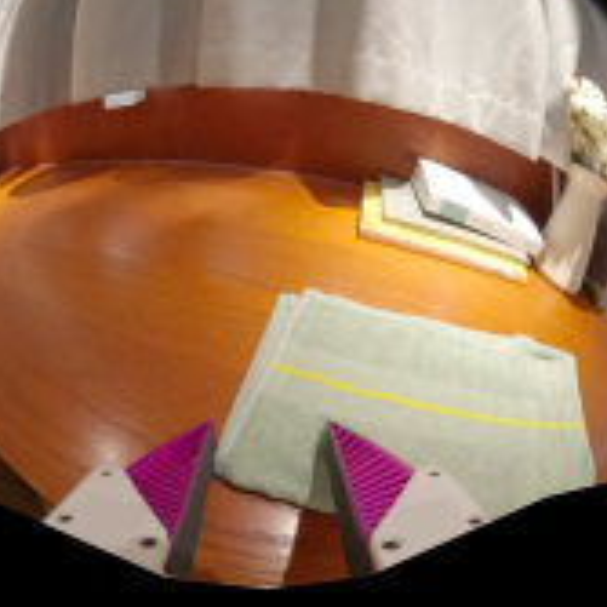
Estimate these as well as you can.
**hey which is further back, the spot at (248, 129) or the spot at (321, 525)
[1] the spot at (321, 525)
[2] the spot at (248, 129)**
[2] the spot at (248, 129)

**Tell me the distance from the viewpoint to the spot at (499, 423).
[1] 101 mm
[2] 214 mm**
[2] 214 mm

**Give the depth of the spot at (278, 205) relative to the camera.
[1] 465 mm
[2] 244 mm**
[1] 465 mm

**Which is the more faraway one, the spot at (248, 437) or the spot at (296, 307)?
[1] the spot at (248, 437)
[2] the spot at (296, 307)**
[2] the spot at (296, 307)

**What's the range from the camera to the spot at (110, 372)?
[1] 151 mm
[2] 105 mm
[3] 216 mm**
[3] 216 mm

